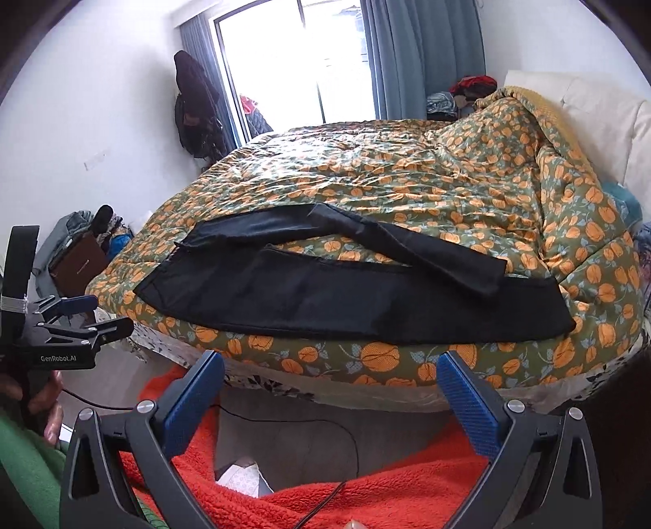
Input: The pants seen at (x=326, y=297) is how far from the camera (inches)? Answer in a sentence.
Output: Its depth is about 16.4 inches.
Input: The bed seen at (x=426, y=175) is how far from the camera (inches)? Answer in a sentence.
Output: Its depth is about 29.1 inches.
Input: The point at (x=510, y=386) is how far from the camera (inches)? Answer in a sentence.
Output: Its depth is about 11.0 inches.
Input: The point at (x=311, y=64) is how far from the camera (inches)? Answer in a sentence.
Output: Its depth is about 79.8 inches.
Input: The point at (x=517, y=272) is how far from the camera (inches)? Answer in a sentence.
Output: Its depth is about 14.8 inches.
